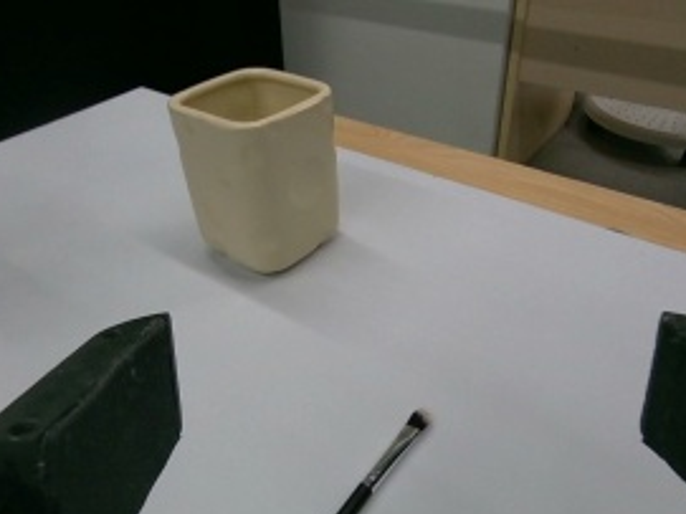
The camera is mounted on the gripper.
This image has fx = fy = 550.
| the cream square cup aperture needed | 10 centimetres. |
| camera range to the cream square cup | 32 centimetres. |
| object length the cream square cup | 14 centimetres. |
